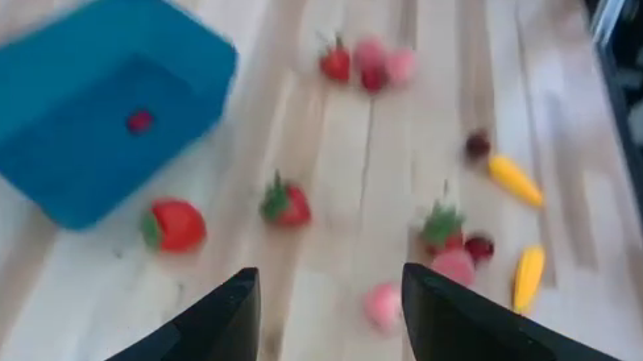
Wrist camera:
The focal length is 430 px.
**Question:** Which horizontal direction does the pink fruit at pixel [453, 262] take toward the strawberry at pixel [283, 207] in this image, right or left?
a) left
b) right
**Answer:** a

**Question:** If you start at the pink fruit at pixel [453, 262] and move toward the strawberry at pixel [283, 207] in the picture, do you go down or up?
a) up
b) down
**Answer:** a

